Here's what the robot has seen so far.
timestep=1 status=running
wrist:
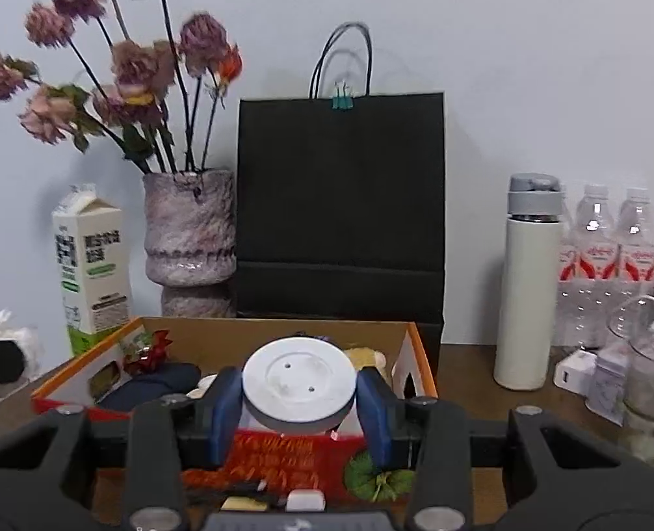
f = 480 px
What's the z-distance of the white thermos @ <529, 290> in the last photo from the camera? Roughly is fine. 0.48m
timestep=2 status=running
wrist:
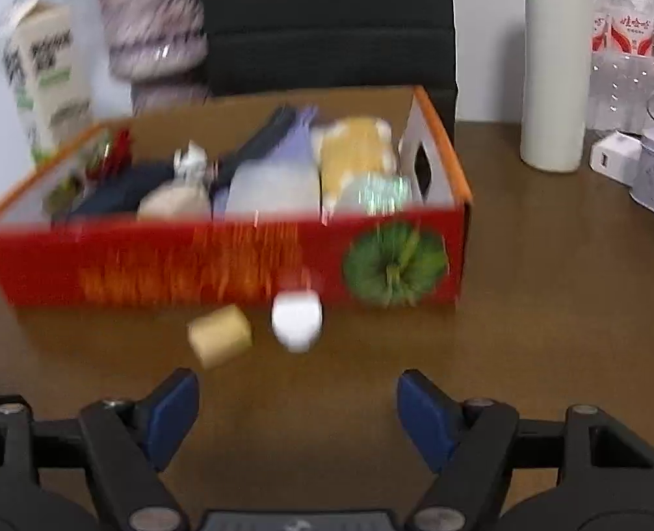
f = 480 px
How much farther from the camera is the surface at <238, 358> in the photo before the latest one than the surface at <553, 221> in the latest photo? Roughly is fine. 0.20m
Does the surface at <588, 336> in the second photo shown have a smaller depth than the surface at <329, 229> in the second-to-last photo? Yes
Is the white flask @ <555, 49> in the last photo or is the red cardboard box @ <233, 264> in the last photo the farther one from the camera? The white flask
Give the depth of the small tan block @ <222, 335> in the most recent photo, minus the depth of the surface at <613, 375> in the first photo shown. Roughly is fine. -0.15m
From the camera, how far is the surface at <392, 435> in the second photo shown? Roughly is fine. 0.21m
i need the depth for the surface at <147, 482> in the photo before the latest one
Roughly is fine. 0.06m
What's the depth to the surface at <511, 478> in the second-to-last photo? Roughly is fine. 0.08m
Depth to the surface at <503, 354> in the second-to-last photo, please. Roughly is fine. 0.51m
